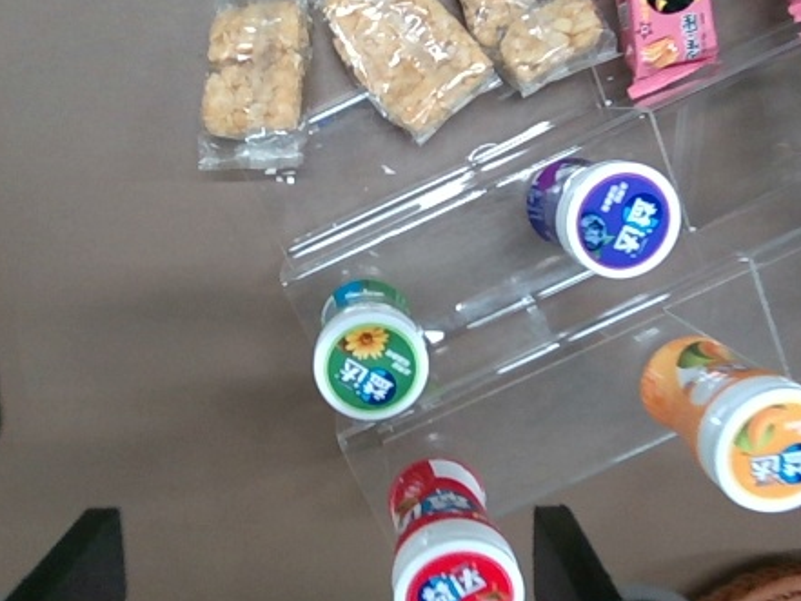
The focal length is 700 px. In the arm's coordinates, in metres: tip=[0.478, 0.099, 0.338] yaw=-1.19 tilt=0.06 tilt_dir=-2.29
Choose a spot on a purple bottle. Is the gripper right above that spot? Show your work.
Purple bottle: pixel (618, 218)
Where the gripper would land: (349, 320)
Gap right in the image ≈ 0.125 m
Gap up in the image ≈ 0.046 m
Image right, in the arm's axes = (cos(yaw), sin(yaw)) = (cos(-1.19), sin(-1.19)) = (0.372, -0.928)
Image up, in the arm's axes = (-sin(yaw), cos(yaw)) = (0.928, 0.372)
Move = gap right * image right + gap up * image up = 0.125 * (0.372, -0.928) + 0.046 * (0.928, 0.372) = (0.089, -0.099) m
New position = tip + move = (0.478, 0.099) + (0.089, -0.099) = (0.567, 0.000) m
Length of the move = sqrt(0.089^2 + (-0.099)^2) = 0.133 m
Lined up (within 0.02 m)? 0.133 >= 0.02, so no
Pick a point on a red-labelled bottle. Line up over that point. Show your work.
Red-labelled bottle: pixel (454, 581)
Where the gripper would land: (349, 320)
Gap right in the image ≈ 0.042 m
Gap up in the image ≈ -0.097 m
Image right, in the arm's axes = (cos(yaw), sin(yaw)) = (cos(-1.19), sin(-1.19)) = (0.372, -0.928)
Image up, in the arm's axes = (-sin(yaw), cos(yaw)) = (0.928, 0.372)
Move = gap right * image right + gap up * image up = 0.042 * (0.372, -0.928) + (-0.097) * (0.928, 0.372) = (-0.074, -0.075) m
New position = tip + move = (0.478, 0.099) + (-0.074, -0.075) = (0.404, 0.024) m
Length of the move = sqrt((-0.074)^2 + (-0.075)^2) = 0.105 m
Already lined up (within 0.02 m)? 0.105 >= 0.02, so no
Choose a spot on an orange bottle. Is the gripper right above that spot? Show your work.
Orange bottle: pixel (763, 440)
Where the gripper would land: (349, 320)
Gap right in the image ≈ 0.167 m
Gap up in the image ≈ -0.039 m
Image right, in the arm's axes = (cos(yaw), sin(yaw)) = (cos(-1.19), sin(-1.19)) = (0.372, -0.928)
Image up, in the arm's axes = (-sin(yaw), cos(yaw)) = (0.928, 0.372)
Move = gap right * image right + gap up * image up = 0.167 * (0.372, -0.928) + (-0.039) * (0.928, 0.372) = (0.026, -0.169) m
New position = tip + move = (0.478, 0.099) + (0.026, -0.169) = (0.504, -0.070) m
Length of the move = sqrt(0.026^2 + (-0.169)^2) = 0.171 m
Lined up (within 0.02 m)? 0.171 >= 0.02, so no
